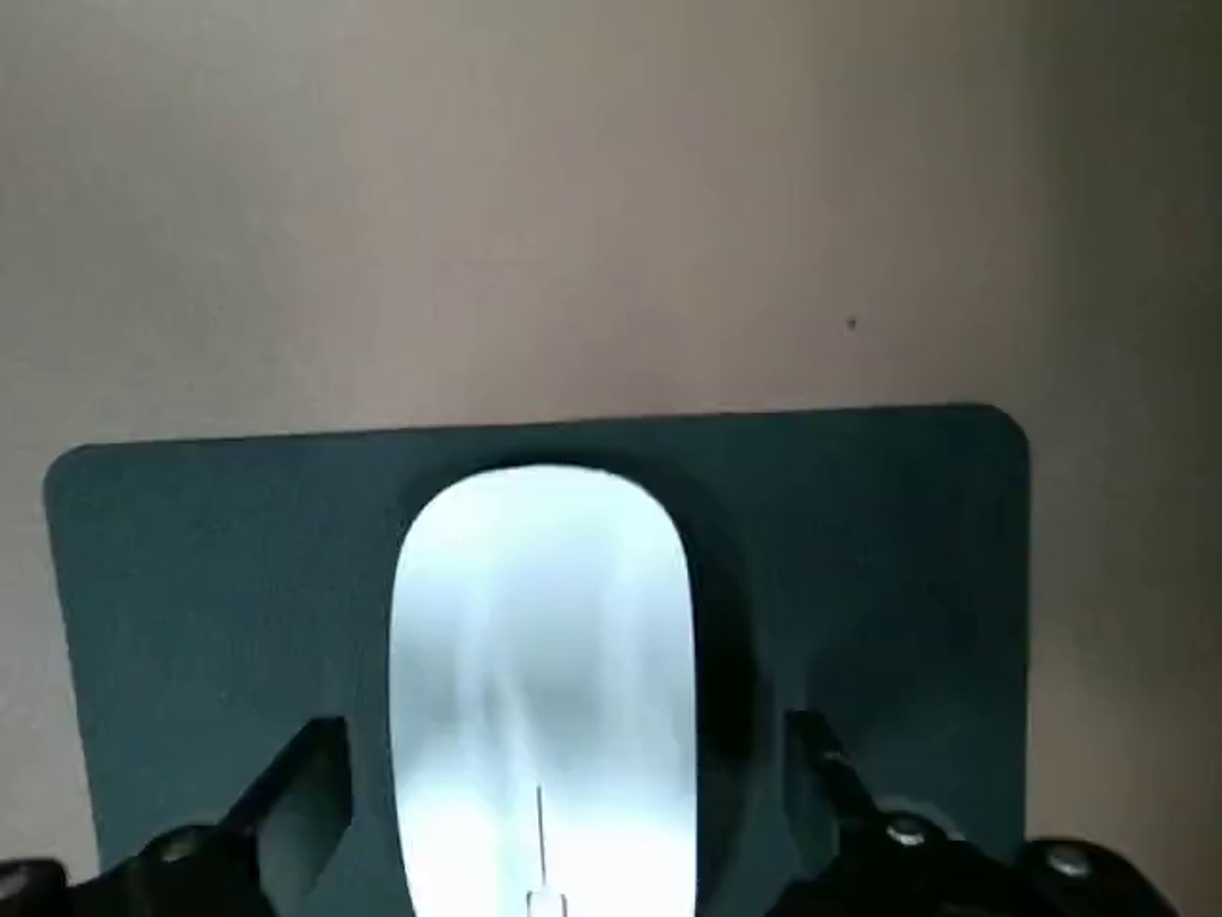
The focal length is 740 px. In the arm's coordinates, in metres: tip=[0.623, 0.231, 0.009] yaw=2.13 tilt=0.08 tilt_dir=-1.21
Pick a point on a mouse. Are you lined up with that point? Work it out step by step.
Mouse: at (541, 650)
Spot straight below the gripper: (573, 720)
Error right in the image ≈ -0.003 m
Error up in the image ≈ 0.021 m
Image right, in the arm's axes = (cos(yaw), sin(yaw)) = (cos(2.13), sin(2.13)) = (-0.531, 0.848)
Image up, in the arm's axes = (-sin(yaw), cos(yaw)) = (-0.848, -0.531)
Move = error right × image right + error up × image up = -0.003 × (-0.531, 0.848) + 0.021 × (-0.848, -0.531) = (-0.016, -0.014) m
New position = tip + move = (0.623, 0.231) + (-0.016, -0.014) = (0.607, 0.217) m
Length of the move = √((-0.016)² + (-0.014)²) = 0.021 m
Lined up (within 0.02 m)? 0.021 ≥ 0.02, so no
